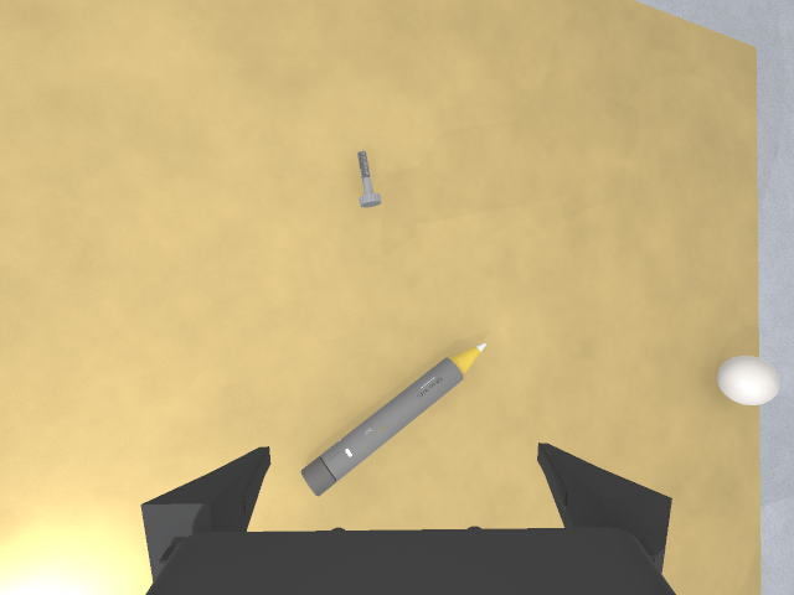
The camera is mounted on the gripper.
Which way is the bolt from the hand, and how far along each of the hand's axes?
2.2 cm to the left / 10.3 cm up / 15.0 cm forward
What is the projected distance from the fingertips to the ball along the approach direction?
17.2 cm
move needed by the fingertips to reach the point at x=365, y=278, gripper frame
2.4 cm to the left / 4.2 cm up / 14.1 cm forward
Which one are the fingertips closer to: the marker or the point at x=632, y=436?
the marker
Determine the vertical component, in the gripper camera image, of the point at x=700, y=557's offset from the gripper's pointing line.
18.7 cm down
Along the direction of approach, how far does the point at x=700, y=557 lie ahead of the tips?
15.1 cm
